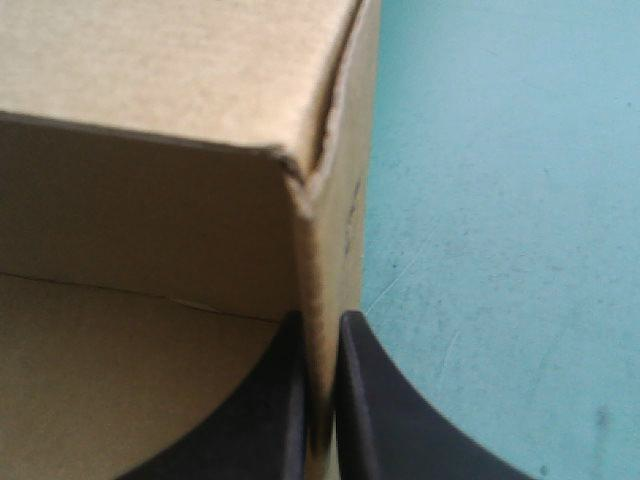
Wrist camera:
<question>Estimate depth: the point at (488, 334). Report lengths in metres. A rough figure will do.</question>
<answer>Depth: 0.26 m.</answer>
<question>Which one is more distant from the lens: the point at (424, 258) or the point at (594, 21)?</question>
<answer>The point at (594, 21) lies farther out.</answer>
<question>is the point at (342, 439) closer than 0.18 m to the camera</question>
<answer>yes</answer>
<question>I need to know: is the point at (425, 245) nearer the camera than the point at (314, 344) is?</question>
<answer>no</answer>
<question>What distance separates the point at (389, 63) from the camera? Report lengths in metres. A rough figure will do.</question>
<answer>Approximately 0.38 m.</answer>
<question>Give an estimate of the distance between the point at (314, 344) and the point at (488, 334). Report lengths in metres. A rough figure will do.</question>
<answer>Around 0.19 m, point to point.</answer>
